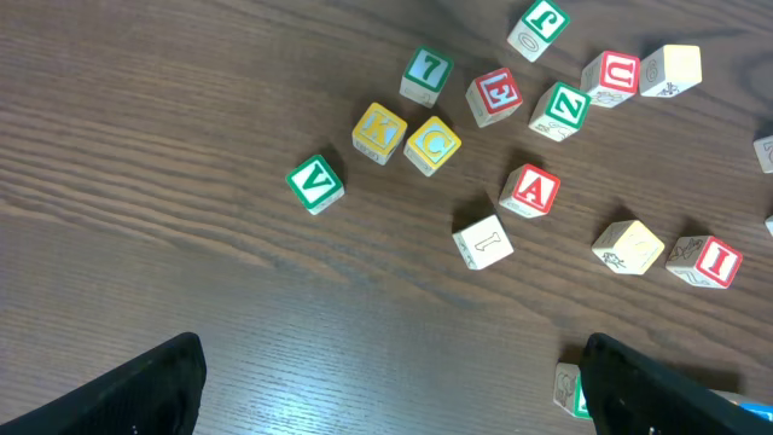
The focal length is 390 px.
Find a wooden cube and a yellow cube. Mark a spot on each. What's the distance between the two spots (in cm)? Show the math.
Wooden cube: pixel (626, 247), depth ≈ 28.5 cm
Yellow cube: pixel (433, 144), depth ≈ 28.4 cm
Offset in the image plane ≈ 16.0 cm
Depth offset = 28.5 − 28.4 = 0.1 cm
Distance = √(offset in the image plane² + depth offset²) = √(16.0² + 0.1²) = 16.0 cm
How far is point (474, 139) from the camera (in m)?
0.317
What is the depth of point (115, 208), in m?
0.293
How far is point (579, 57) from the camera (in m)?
0.331
